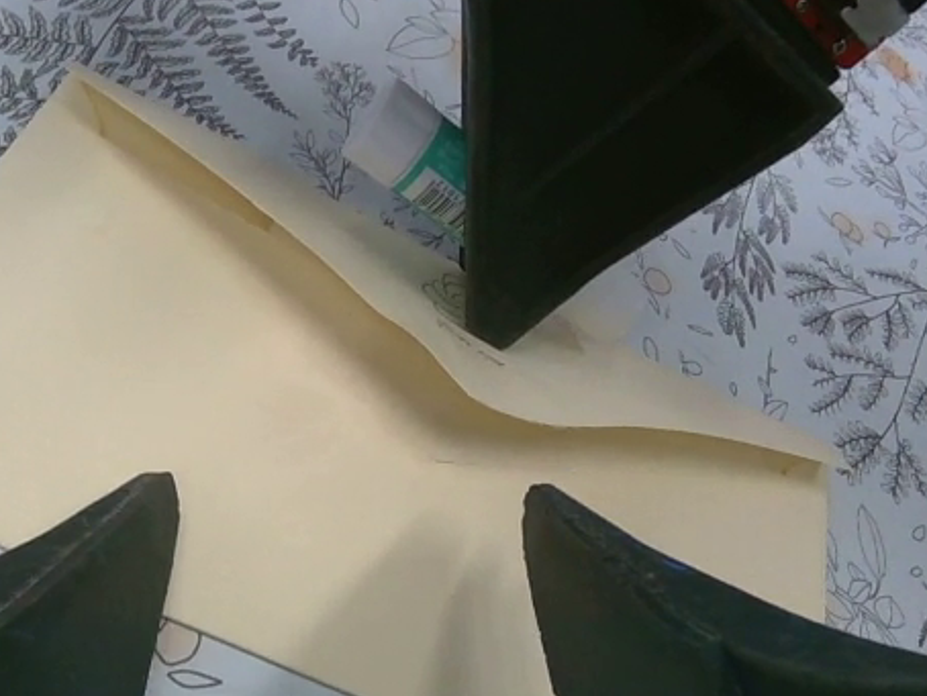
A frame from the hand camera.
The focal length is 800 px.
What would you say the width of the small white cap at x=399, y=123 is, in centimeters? I'd put it at 1.4 centimeters.
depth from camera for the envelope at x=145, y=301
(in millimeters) Depth: 171 millimeters.
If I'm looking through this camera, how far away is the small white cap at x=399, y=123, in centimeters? Maybe 16.2 centimeters.
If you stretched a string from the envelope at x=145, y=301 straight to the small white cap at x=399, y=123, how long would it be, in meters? Estimated: 0.065 meters.
